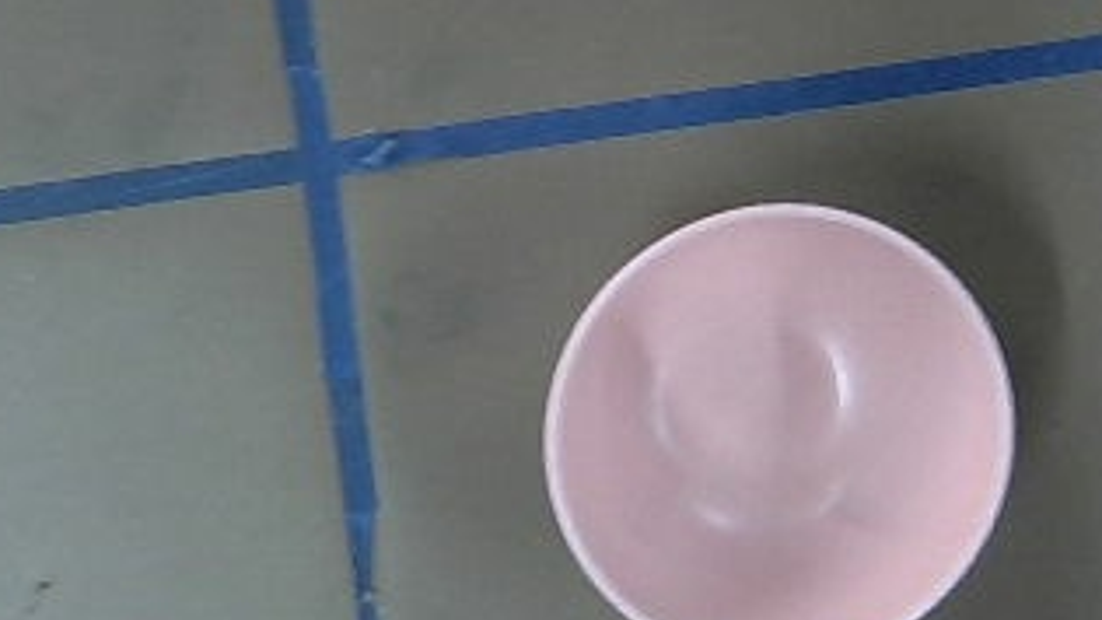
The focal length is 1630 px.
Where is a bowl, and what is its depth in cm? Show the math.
Position in the image: (781, 429)
Edges: (547, 436), (1012, 436)
Size in pixels = 1012 - 547 = 465 px
Physical size ≈ 11.9 cm
Distance = focal length · physical size / size in pixels = 1630 · 11.9 / 465 = 41.7 cm
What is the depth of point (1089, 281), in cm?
46.8
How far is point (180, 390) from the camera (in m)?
0.458
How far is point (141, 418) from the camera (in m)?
0.458
